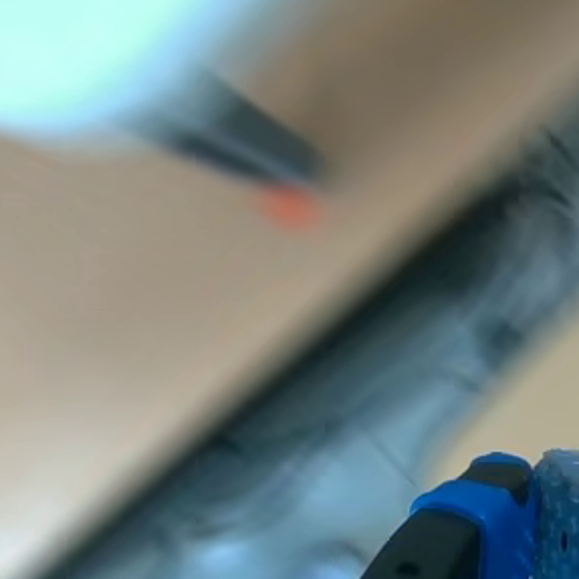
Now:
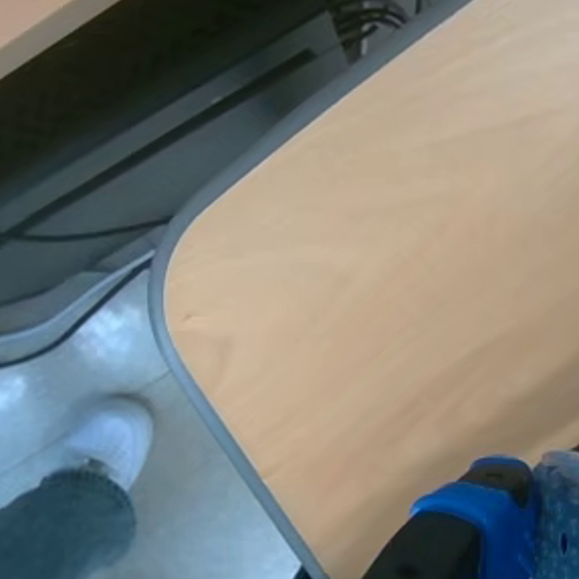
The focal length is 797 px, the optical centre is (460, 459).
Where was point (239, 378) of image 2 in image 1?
hidden
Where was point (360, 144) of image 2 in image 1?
[578, 365]
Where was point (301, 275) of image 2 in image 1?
hidden
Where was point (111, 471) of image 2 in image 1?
out of view
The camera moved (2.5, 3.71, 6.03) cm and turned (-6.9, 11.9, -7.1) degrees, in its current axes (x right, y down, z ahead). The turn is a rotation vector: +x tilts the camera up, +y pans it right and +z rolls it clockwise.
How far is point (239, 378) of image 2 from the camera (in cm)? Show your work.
In image 1: hidden, so can't triangulate
Depth by eye: about 33.7 cm
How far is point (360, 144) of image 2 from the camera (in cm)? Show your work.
In image 1: (578, 365)
Lens distortion: small
Without the rotation = (578, 365) rotated by (6.9, -11.9, 7.1) degrees = (429, 273)
Disparity in y = 273 - 144 = 129 px
Pixels from centre = 273 - 459 = -186 px
Depth = (focal length * move down - pixels from centre * move ahead) / disparity = (797 * 3.71 - (-186) * 6.03) / 129 = (2956.87 - (-1121.58)) / 129 = 4078.45 / 129 = 31.6 cm
